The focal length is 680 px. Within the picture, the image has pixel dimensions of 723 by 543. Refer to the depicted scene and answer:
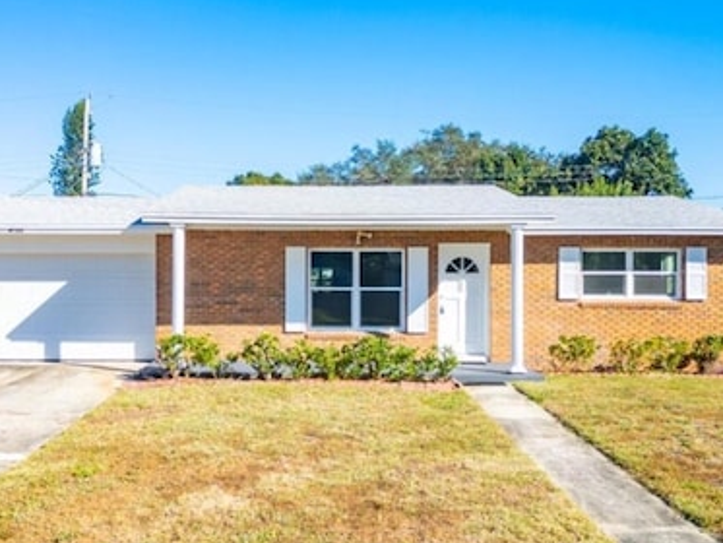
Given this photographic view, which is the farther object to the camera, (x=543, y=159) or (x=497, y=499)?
(x=543, y=159)

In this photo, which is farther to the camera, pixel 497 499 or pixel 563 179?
pixel 563 179

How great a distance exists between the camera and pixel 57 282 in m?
13.9

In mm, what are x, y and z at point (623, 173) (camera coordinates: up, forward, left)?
(6383, 45946, -17021)

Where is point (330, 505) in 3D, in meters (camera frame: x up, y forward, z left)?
(-1.97, 5.64, 0.27)

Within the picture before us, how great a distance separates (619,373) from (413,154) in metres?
43.4

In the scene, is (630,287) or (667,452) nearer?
(667,452)

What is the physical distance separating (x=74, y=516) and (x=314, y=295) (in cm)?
885

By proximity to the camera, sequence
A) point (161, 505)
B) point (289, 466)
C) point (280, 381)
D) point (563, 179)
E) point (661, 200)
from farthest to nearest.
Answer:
point (563, 179)
point (661, 200)
point (280, 381)
point (289, 466)
point (161, 505)

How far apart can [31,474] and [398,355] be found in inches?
275

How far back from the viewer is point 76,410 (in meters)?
9.21

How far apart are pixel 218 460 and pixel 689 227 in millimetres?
10858

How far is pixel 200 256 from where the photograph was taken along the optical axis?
533 inches

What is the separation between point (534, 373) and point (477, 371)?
3.57 ft

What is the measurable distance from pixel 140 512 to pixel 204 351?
688cm

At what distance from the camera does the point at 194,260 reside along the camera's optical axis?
13510 millimetres

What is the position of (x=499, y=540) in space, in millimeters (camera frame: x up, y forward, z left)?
(-1981, 5034, -1003)

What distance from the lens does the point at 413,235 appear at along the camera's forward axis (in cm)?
1383

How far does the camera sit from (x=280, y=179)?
43.8m

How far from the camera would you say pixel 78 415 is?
29.0 ft

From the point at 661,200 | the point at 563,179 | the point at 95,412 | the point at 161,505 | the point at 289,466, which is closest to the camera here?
the point at 161,505

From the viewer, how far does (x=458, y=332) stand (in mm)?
13983

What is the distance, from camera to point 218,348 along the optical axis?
1236cm
